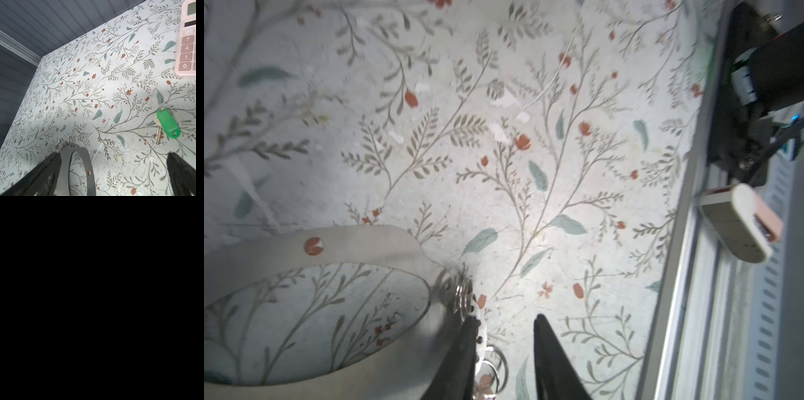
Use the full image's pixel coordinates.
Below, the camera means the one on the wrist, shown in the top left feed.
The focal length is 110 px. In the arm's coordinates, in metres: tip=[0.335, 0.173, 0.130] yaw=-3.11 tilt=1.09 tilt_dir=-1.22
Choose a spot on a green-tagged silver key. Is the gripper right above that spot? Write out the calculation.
Green-tagged silver key: at (168, 123)
Going straight down, the gripper lands at: (149, 161)
Offset right in the image ≈ 0.043 m
Offset up in the image ≈ 0.049 m
Image right, in the arm's axes = (cos(yaw), sin(yaw)) = (cos(-3.11), sin(-3.11)) = (-1.000, -0.032)
Image up, in the arm's axes = (-sin(yaw), cos(yaw)) = (0.032, -1.000)
Move = offset right × image right + offset up × image up = 0.043 × (-1.000, -0.032) + 0.049 × (0.032, -1.000) = (-0.041, -0.050) m
Goal = tip + move = (0.335, 0.173) + (-0.041, -0.050) = (0.294, 0.123) m
Distance to move = √((-0.041)² + (-0.050)²) = 0.065 m
Lined up (within 0.02 m)? 0.065 ≥ 0.02, so no
